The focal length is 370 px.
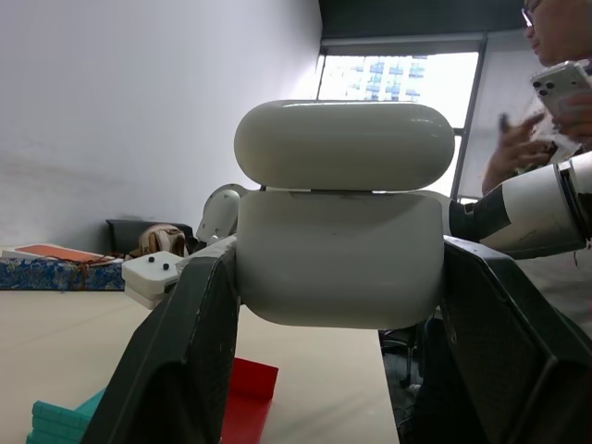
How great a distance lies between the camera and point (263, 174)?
84 mm

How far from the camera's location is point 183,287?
0.07 meters

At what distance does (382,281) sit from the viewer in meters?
0.08

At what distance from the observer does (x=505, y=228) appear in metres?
0.29

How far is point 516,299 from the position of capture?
2.50 inches

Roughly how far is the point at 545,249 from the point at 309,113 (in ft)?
0.93

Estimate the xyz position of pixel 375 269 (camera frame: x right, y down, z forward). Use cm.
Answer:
(1.9, 1.0, 8.4)

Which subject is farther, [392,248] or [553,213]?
[553,213]

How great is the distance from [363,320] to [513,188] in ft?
0.89

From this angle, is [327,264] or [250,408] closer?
[327,264]

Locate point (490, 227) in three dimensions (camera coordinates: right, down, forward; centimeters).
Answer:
(16.6, 0.2, 30.2)

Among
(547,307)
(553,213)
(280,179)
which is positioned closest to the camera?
(547,307)

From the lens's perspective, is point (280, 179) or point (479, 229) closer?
point (280, 179)

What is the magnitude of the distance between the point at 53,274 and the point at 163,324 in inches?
29.68

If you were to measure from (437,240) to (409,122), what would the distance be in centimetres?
2.9

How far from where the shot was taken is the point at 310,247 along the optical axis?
87 mm

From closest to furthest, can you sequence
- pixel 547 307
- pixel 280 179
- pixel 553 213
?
pixel 547 307 → pixel 280 179 → pixel 553 213

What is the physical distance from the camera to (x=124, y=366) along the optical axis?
60 mm

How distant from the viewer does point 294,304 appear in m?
0.09

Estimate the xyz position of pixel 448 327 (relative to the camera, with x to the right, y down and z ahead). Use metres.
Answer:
(0.038, 0.025, 0.088)

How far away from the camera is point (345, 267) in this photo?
0.08 meters

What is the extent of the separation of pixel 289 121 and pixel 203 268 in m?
0.04
